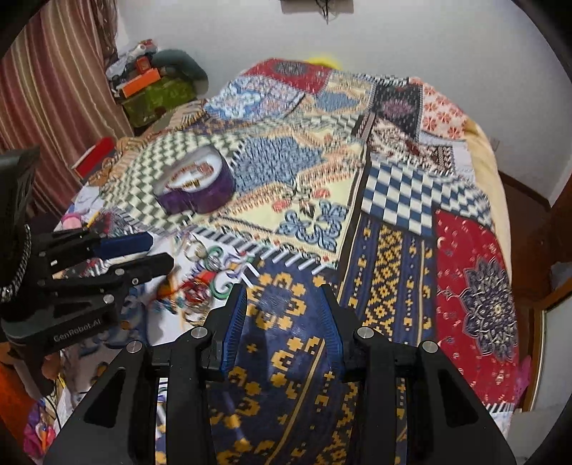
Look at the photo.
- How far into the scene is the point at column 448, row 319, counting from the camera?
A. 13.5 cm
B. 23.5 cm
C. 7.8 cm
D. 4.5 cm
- A
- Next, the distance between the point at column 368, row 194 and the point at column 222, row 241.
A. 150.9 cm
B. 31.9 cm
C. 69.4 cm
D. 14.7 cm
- D
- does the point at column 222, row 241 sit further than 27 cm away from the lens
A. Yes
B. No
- B
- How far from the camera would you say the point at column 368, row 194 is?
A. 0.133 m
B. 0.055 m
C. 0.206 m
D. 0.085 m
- C
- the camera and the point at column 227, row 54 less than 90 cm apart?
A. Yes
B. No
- B
